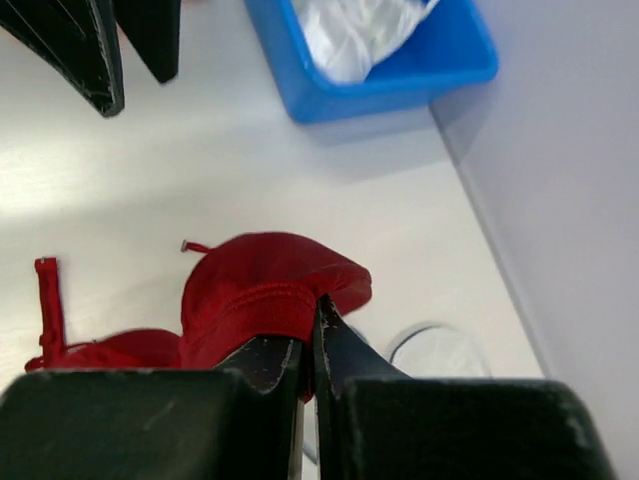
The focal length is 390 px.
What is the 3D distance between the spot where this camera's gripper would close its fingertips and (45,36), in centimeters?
16.4

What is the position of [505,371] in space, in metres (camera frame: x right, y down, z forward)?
(0.270, 0.186, 0.563)

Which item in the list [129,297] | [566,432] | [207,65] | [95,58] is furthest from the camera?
[207,65]

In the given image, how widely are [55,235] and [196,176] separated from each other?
154 millimetres

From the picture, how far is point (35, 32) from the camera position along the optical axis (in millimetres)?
171

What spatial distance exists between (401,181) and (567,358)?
35.8 cm

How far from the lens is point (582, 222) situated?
0.502m

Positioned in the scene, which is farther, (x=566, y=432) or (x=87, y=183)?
(x=87, y=183)

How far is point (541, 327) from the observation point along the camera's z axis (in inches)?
23.38

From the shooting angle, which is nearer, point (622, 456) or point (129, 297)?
point (129, 297)

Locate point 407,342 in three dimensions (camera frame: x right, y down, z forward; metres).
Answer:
(0.114, 0.128, 0.503)

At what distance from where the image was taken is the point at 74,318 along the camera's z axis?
0.370 metres

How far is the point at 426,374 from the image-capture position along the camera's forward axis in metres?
0.504

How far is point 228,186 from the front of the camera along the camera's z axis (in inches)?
18.29

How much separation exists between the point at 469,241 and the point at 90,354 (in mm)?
514

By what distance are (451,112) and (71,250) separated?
564 mm

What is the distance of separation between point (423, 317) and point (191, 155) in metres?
0.362

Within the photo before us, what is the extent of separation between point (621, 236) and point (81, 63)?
561 mm

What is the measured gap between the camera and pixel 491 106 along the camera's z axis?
0.568 m

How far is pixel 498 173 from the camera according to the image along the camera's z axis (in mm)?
587

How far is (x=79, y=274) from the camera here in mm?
380

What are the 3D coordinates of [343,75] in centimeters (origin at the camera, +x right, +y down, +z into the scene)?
(3.2, -22.1, 51.4)

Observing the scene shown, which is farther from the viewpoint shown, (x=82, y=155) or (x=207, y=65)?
(x=207, y=65)

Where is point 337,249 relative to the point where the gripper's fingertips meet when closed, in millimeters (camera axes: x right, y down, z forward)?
(28, -12, 355)

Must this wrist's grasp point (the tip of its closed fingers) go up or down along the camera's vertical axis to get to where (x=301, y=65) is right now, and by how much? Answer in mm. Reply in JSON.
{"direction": "up", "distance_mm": 204}

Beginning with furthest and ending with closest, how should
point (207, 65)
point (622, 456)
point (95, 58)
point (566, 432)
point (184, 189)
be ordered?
point (622, 456), point (207, 65), point (184, 189), point (95, 58), point (566, 432)

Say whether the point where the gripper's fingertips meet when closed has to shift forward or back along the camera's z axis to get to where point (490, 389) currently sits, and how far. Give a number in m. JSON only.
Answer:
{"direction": "back", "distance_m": 0.116}
